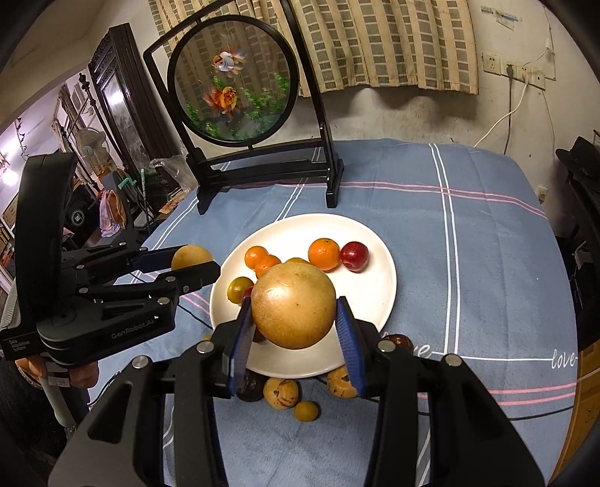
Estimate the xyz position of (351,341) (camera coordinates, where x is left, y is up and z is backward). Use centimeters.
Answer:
(-2.1, -3.8, -8.4)

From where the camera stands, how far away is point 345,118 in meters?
0.96

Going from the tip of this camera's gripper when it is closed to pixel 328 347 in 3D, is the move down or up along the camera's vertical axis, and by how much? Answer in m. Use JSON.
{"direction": "down", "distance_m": 0.083}

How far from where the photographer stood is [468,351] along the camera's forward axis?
0.19 meters

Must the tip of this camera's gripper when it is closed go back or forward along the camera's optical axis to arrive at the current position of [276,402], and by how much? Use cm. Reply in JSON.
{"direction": "forward", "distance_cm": 7.5}

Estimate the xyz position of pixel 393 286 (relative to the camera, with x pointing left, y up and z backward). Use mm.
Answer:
(-113, -48, -250)

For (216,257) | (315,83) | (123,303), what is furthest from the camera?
(216,257)

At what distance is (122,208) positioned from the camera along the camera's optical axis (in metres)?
1.57

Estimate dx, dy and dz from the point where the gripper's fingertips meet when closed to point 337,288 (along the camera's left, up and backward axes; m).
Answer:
(-0.054, -0.023, -0.175)

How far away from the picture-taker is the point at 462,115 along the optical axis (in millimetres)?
678

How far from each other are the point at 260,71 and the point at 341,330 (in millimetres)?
431

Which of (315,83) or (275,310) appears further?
(315,83)

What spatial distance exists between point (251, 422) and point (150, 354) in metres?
0.22

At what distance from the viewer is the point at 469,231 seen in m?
0.28

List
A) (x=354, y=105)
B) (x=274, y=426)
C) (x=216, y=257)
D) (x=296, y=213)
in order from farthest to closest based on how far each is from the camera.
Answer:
1. (x=354, y=105)
2. (x=296, y=213)
3. (x=216, y=257)
4. (x=274, y=426)

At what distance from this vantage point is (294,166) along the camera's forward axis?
0.48 m

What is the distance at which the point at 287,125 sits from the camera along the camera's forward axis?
1073 mm

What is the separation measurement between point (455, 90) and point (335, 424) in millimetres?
991

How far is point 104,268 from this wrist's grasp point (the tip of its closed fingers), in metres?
0.15

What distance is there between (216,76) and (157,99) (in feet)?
4.30

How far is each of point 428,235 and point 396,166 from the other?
19.9 centimetres

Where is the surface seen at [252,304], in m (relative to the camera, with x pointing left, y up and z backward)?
(0.023, -0.030, -0.112)

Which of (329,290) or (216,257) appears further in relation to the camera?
(216,257)

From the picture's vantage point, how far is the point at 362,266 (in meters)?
0.29

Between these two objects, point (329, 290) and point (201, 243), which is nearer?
point (329, 290)

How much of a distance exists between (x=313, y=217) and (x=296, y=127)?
88.0 centimetres

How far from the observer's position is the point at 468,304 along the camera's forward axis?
0.22m
